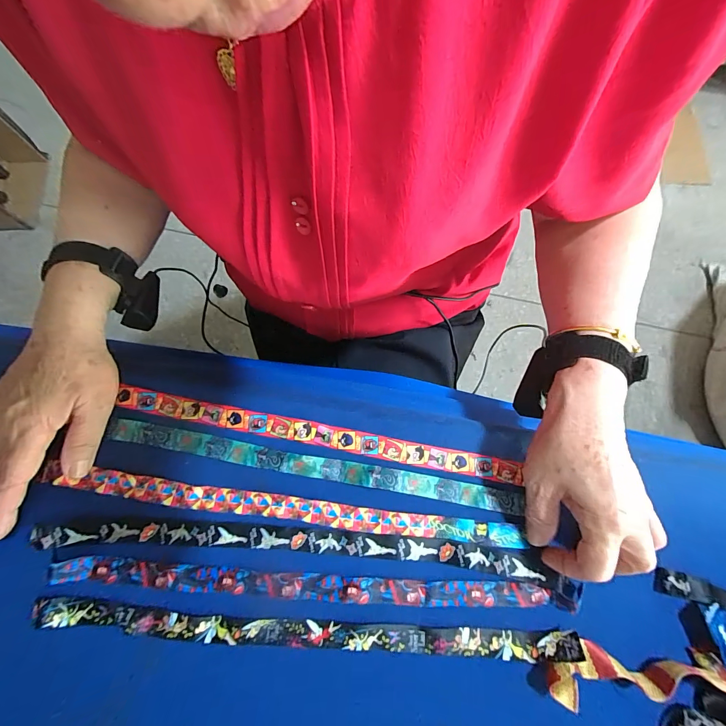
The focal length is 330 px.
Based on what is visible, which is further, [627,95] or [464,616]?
[464,616]

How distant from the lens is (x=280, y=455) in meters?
0.31

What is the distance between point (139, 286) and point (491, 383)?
3.304 ft

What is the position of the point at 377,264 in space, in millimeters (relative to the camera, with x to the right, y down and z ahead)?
(10, -69, 231)

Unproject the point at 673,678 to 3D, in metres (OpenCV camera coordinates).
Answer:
(0.241, 0.245, 0.256)

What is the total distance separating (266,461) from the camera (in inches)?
12.03

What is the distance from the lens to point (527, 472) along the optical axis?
10.44 inches

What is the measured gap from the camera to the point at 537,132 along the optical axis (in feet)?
0.60

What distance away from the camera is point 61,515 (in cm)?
28.8

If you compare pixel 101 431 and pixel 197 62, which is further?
pixel 101 431

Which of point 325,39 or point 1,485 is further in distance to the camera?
point 1,485

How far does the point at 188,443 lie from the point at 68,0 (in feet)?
0.96

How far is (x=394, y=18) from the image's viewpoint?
0.477 ft

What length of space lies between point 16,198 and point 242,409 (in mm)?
1610

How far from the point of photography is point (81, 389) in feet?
0.93

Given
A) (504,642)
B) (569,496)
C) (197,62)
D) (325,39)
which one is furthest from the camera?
(504,642)

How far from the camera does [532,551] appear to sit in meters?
0.29

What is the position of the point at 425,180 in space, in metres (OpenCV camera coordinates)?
(0.035, -0.103, 0.186)

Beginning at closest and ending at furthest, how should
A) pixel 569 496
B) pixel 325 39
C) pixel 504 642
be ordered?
pixel 325 39
pixel 569 496
pixel 504 642

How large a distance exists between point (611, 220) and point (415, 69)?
0.23 m

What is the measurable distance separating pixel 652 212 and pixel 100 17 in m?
0.40

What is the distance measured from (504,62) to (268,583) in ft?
1.25

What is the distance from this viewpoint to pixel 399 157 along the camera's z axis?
0.589ft
